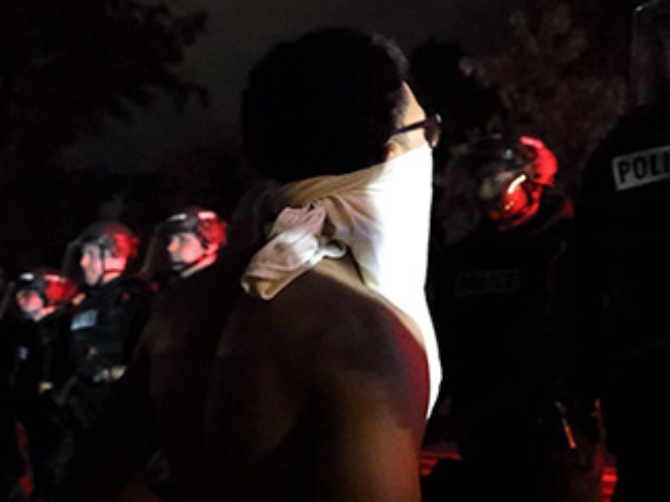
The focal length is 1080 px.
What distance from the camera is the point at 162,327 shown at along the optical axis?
6.85ft

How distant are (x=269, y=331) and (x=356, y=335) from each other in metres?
0.16

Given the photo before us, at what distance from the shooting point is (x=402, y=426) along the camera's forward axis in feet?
5.63

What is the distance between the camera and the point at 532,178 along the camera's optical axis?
5232 millimetres

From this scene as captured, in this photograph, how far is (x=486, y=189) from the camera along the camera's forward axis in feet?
16.8

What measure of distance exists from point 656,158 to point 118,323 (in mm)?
4940

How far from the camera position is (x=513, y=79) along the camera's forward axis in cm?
2454

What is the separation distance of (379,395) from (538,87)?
23415 millimetres

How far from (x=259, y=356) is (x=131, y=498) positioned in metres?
0.63

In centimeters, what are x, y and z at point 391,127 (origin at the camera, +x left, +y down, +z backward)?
(-11, -23, -200)

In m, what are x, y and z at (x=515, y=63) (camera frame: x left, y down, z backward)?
(-4.10, -4.27, -24.44)

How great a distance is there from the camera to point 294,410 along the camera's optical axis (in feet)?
5.83

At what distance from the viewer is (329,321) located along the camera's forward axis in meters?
1.80

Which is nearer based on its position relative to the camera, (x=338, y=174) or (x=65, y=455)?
(x=338, y=174)

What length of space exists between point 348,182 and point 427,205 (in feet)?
0.58

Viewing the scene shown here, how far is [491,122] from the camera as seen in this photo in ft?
99.8

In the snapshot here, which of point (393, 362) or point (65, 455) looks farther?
point (65, 455)

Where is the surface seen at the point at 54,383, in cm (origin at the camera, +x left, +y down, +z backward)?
(202, 96, -794)

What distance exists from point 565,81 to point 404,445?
913 inches

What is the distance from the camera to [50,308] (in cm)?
925
